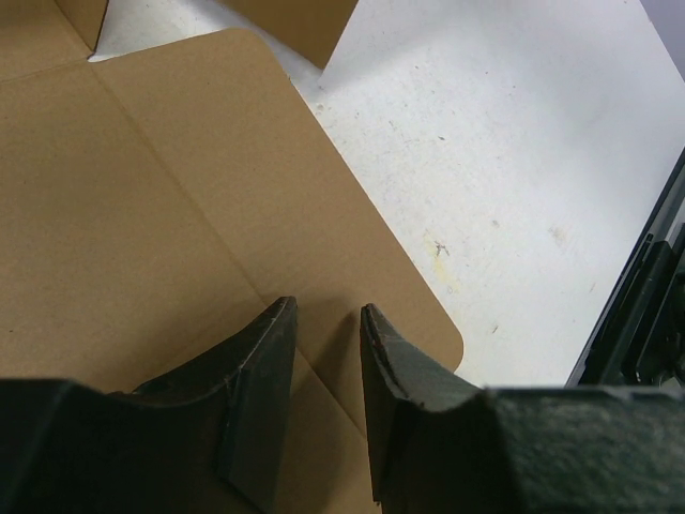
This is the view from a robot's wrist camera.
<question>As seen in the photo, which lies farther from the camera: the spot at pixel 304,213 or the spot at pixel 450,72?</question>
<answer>The spot at pixel 450,72</answer>
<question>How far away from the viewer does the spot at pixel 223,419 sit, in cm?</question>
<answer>6.4 centimetres</answer>
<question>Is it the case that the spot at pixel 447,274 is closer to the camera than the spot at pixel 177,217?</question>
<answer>No</answer>
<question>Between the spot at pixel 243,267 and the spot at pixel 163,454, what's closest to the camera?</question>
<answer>The spot at pixel 163,454</answer>
